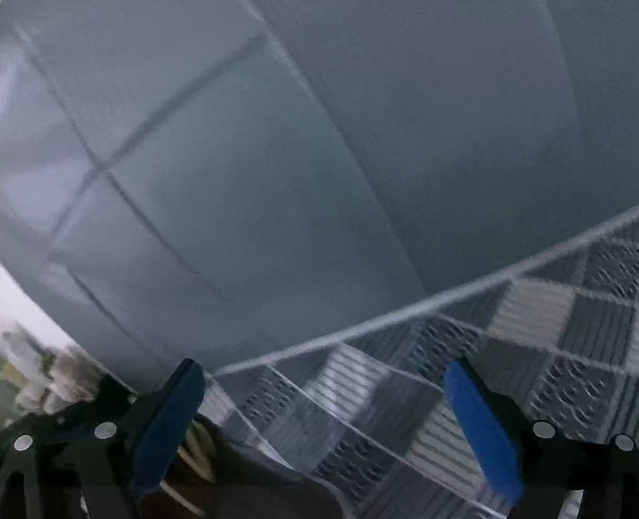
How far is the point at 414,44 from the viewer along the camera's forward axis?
19.7 centimetres

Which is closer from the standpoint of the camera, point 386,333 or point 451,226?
point 451,226

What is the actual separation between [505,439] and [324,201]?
0.801ft

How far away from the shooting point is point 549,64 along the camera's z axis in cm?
18.4

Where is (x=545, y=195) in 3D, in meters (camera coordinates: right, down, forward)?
(0.217, -0.064, 0.258)

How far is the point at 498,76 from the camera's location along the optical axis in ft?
0.66

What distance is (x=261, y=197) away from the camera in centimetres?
28.4

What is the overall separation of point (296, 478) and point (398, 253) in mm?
221

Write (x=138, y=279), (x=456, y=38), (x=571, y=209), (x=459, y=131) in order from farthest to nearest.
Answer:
(x=138, y=279), (x=571, y=209), (x=459, y=131), (x=456, y=38)

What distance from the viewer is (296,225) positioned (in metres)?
0.30

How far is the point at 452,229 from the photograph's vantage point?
0.955 ft

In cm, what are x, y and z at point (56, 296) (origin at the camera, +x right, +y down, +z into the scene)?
(-43.1, 5.5, 40.7)

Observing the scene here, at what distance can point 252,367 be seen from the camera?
0.44 m

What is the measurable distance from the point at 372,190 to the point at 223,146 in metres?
0.13

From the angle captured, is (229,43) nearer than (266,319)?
Yes

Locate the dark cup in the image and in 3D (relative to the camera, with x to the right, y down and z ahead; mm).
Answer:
(263, 516), at (-32, 144, 141)

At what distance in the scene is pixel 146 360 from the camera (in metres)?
0.48

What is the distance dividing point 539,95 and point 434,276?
0.21 m
